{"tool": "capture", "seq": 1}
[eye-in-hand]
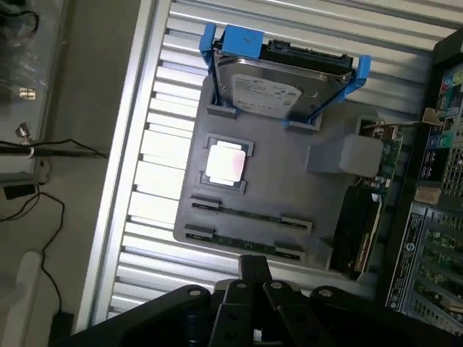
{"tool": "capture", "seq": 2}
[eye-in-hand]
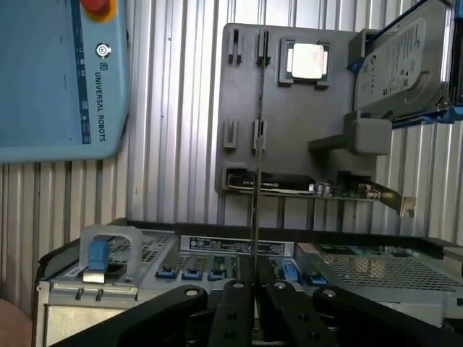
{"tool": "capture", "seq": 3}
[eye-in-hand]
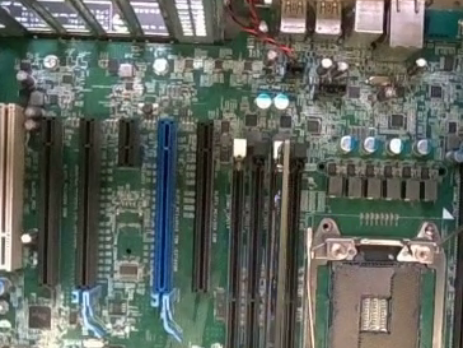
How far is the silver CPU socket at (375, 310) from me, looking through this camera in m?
0.268 m.
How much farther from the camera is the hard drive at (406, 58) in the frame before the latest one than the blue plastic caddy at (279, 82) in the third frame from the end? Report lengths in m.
0.038 m.
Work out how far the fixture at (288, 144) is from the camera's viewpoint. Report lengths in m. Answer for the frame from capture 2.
0.363 m.
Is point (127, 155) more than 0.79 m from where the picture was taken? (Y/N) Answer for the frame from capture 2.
N.
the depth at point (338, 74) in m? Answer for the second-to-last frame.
0.361 m.
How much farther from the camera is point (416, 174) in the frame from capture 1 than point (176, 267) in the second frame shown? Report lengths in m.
0.090 m.
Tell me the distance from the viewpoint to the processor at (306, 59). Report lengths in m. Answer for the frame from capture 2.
0.346 m.
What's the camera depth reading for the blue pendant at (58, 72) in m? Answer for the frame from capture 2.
0.328 m.
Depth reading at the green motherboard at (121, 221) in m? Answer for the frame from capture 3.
0.271 m.
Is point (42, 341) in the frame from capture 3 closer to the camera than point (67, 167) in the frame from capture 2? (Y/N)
Y.
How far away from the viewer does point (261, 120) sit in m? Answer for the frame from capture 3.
0.274 m.
